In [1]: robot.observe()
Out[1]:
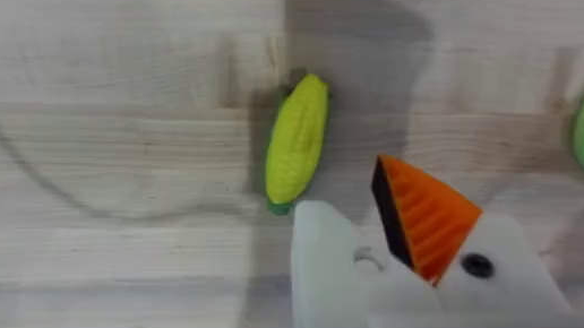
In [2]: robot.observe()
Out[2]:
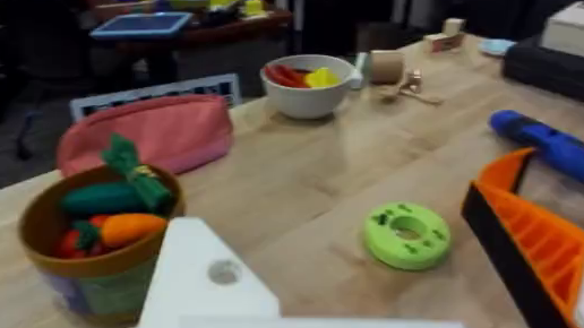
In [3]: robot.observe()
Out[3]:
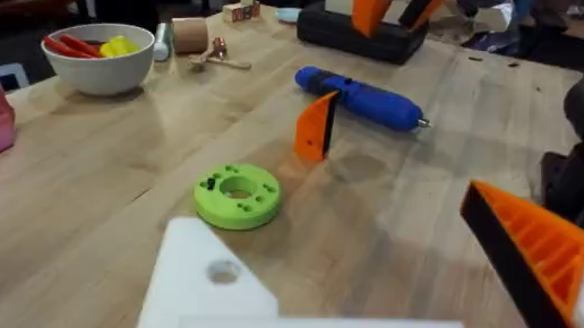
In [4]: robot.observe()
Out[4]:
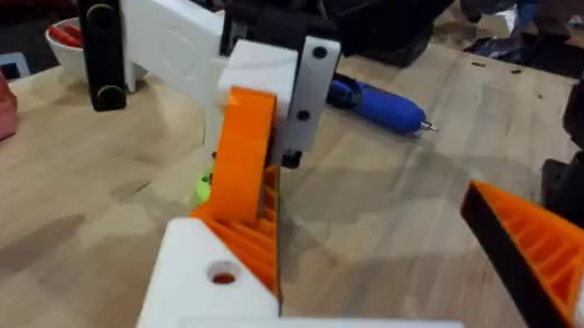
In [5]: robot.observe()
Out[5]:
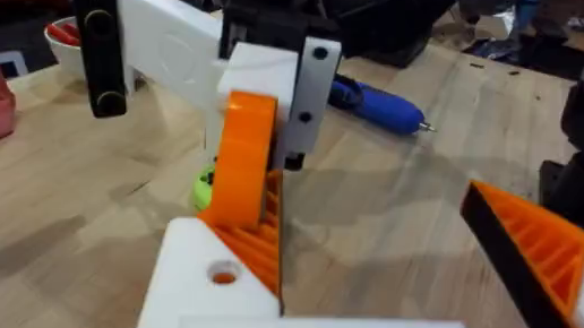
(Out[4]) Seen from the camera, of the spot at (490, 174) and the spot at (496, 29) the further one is the spot at (496, 29).
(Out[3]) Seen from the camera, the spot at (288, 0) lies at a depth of 178.3 centimeters.
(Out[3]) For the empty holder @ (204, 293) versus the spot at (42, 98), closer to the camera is the empty holder @ (204, 293).
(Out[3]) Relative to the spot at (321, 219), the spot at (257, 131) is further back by 13.2 centimeters.
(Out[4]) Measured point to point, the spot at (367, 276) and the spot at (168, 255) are 26.5 centimeters apart.
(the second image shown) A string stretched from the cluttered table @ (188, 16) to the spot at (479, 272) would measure 139.2 centimeters.
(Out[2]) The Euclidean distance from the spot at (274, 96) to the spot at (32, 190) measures 37.4 centimeters.
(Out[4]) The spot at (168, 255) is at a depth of 13.7 centimeters.
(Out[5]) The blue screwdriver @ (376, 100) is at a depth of 57.9 centimeters.
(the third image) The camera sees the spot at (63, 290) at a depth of 32.6 centimeters.
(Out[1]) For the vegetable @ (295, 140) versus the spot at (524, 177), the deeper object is the spot at (524, 177).
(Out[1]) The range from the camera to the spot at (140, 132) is 27.1 centimeters.
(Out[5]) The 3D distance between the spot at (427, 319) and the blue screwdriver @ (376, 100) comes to 32.2 centimeters.
